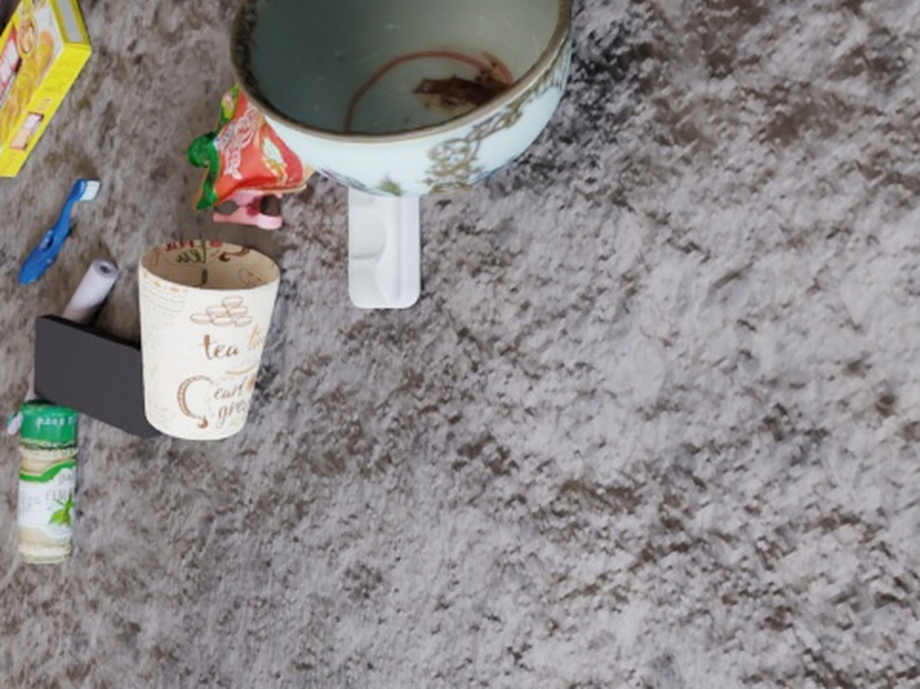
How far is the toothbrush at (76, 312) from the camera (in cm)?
123.3
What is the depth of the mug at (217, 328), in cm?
103.7
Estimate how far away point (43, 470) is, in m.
1.189
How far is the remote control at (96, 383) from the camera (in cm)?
116.3
